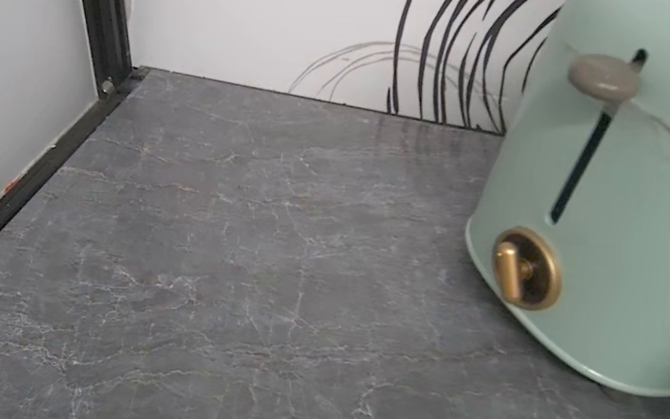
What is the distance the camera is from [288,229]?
359mm

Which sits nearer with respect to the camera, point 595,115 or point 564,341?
point 595,115

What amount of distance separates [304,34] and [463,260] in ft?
0.834

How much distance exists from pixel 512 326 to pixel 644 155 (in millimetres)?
125

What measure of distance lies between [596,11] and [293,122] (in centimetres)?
25.3

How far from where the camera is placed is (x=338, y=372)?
286 millimetres

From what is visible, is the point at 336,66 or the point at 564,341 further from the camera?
the point at 336,66

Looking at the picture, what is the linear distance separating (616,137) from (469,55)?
0.886 ft

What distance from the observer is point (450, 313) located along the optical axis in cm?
32.7

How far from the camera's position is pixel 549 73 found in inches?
10.46

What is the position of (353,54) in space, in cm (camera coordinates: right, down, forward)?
(1.2, -13.1, 50.5)

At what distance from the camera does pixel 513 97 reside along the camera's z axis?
50.6 cm

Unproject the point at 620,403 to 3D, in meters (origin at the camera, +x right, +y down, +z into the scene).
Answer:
(0.137, 0.091, 0.302)

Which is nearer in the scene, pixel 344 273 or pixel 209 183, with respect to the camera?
pixel 344 273

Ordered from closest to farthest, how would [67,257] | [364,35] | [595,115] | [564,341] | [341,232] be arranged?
1. [595,115]
2. [564,341]
3. [67,257]
4. [341,232]
5. [364,35]

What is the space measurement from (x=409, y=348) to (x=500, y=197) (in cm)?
8.9

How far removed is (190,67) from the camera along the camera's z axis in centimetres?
53.4

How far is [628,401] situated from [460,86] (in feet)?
0.924

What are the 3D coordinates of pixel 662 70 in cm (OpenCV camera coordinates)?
(11.4, -4.7, 22.4)

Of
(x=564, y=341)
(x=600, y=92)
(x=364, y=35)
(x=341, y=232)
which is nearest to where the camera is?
(x=600, y=92)

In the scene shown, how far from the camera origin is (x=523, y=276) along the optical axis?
0.951 feet

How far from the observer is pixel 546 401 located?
0.966 ft

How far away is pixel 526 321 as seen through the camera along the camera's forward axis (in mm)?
300
